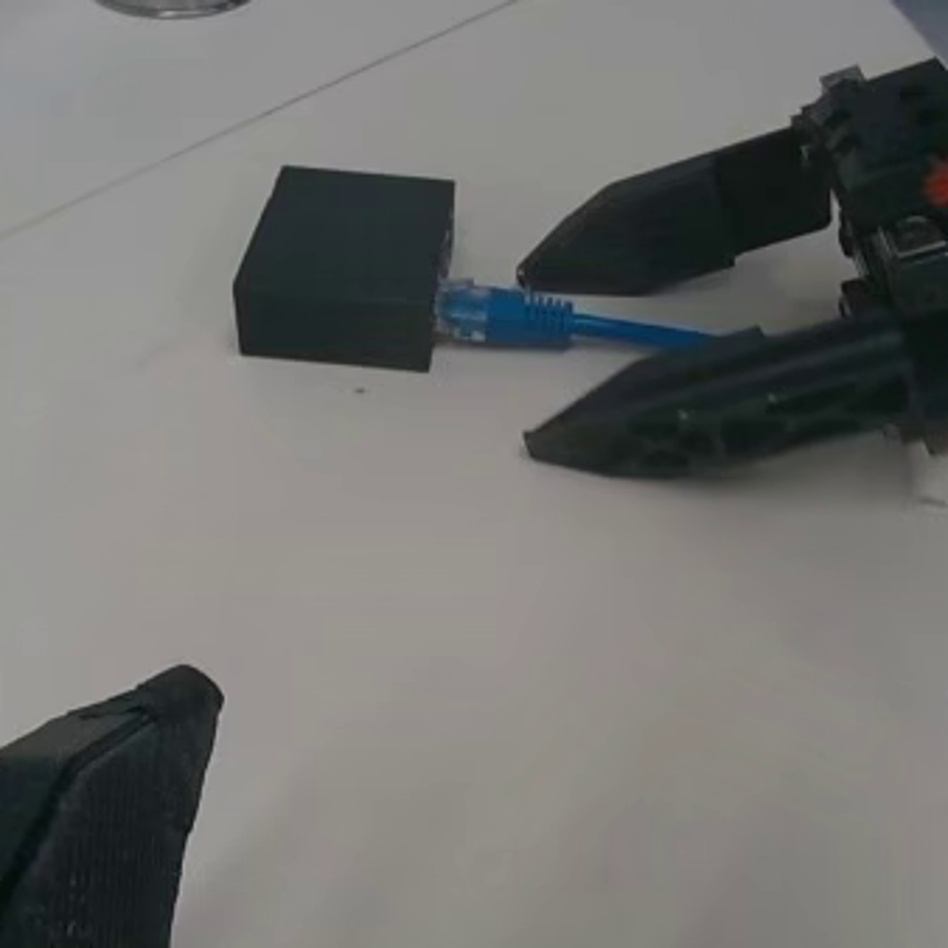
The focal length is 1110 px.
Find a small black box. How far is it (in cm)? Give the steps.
Pixel: (343, 267)
Edges: (244, 257), (445, 277)
Size in pixels = √((445 - 244)² + (277 - 257)²) = 202 px
Real size ≈ 4.6 cm
Depth = focal length · real size / size in pixels = 1110 · 4.6 / 202 = 25.3 cm
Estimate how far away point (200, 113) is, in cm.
33.4
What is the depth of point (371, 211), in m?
0.270
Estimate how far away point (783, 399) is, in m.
0.214
